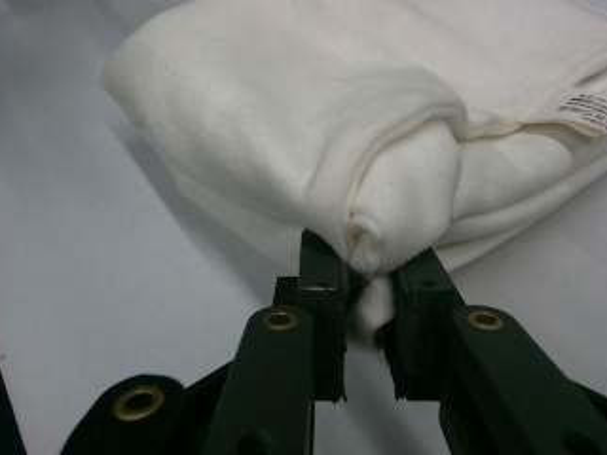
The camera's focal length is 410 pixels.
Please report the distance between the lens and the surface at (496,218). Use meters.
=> 0.094 m.
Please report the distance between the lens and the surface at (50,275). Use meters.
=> 0.139 m.
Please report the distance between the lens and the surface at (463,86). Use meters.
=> 0.110 m.
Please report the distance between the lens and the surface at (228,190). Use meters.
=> 0.102 m.
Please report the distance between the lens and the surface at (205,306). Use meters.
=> 0.128 m.
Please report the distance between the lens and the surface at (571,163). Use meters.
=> 0.098 m.
